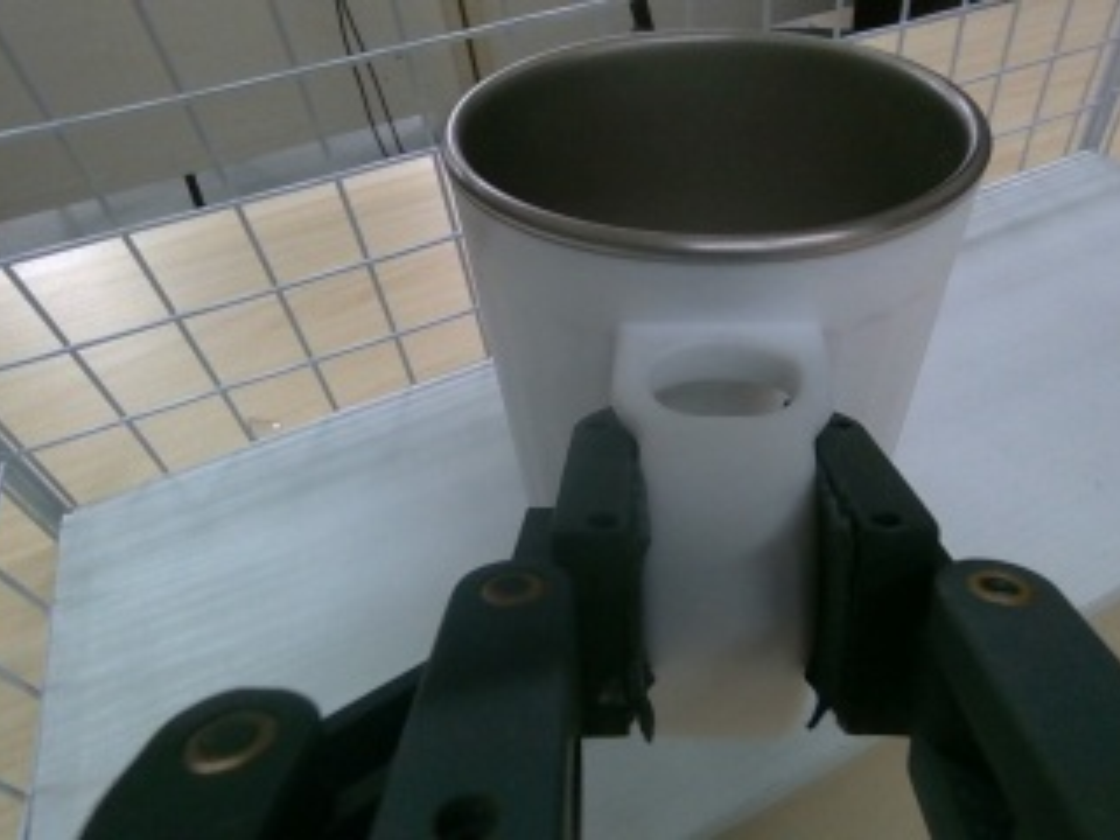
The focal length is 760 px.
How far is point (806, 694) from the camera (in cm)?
8.7
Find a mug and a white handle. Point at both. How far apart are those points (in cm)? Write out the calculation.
Mug: at (715, 180), depth ≈ 18.8 cm
White handle: at (719, 386), depth ≈ 10.2 cm
Offset across the image ≈ 5.6 cm
Depth offset = 18.8 − 10.2 = 8.6 cm
Distance = √(offset across the image² + depth offset²) = √(5.6² + 8.6²) = 10.3 cm
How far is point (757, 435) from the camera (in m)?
0.09
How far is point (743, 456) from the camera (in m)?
0.09
